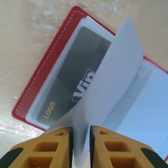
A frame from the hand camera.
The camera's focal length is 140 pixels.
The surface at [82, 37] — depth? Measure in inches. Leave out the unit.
4.5

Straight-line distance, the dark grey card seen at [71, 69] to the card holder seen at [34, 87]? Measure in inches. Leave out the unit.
1.4

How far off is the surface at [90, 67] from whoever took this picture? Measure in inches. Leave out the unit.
4.6

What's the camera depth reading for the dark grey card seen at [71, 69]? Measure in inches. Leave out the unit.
4.5

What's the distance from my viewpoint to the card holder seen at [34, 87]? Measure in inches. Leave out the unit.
4.6

